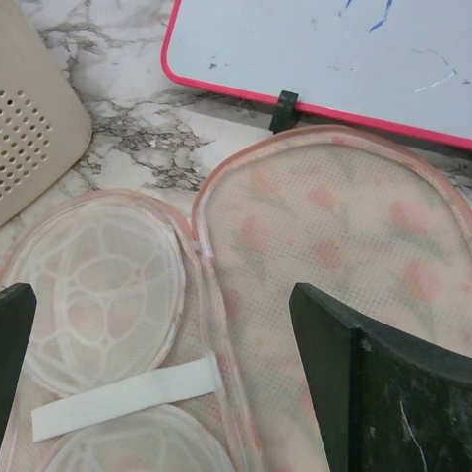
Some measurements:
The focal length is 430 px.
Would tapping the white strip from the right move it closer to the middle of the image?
no
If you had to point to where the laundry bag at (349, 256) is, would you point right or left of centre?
right
